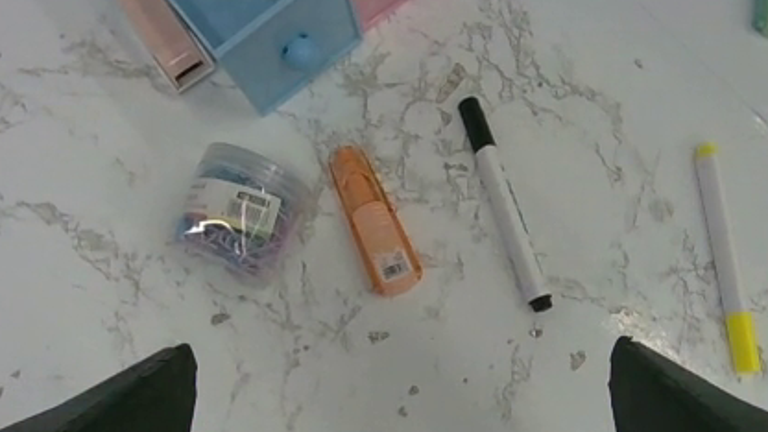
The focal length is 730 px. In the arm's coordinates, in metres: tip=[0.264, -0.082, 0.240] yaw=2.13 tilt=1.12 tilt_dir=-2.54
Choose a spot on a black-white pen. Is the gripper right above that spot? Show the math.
Black-white pen: at (510, 220)
Spot straight below the gripper: (444, 411)
Error right in the image: about 0.037 m
Error up in the image: about 0.098 m
Image right, in the arm's axes = (cos(yaw), sin(yaw)) = (cos(2.13), sin(2.13)) = (-0.531, 0.848)
Image up, in the arm's axes = (-sin(yaw), cos(yaw)) = (-0.848, -0.531)
Move = error right * image right + error up * image up = 0.037 * (-0.531, 0.848) + 0.098 * (-0.848, -0.531) = (-0.103, -0.021) m
Target = tip + move = (0.264, -0.082) + (-0.103, -0.021) = (0.161, -0.103) m
Length of the move = sqrt((-0.103)^2 + (-0.021)^2) = 0.105 m
Lined up (within 0.02 m)? 0.105 >= 0.02, so no
